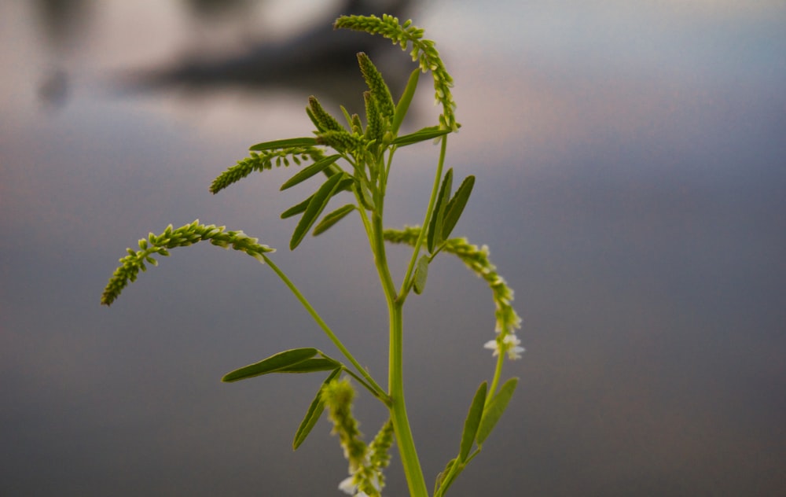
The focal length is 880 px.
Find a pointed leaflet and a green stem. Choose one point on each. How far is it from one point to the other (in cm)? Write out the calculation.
Pointed leaflet: at (271, 364), depth ≈ 17.5 cm
Green stem: at (426, 221), depth ≈ 18.8 cm
Offset across the image ≈ 4.3 cm
Depth offset = 18.8 - 17.5 = 1.3 cm
Distance = √(offset across the image² + depth offset²) = √(4.3² + 1.3²) = 4.5 cm
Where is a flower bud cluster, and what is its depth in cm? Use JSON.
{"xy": [417, 55], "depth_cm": 18.5}
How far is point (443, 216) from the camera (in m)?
0.187
